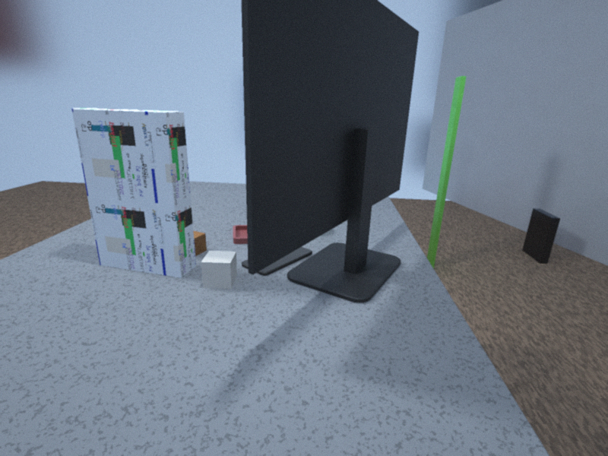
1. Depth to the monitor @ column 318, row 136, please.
0.497 m.
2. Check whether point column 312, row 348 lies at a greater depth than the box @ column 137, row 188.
No.
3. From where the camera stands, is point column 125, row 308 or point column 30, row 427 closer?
Point column 30, row 427.
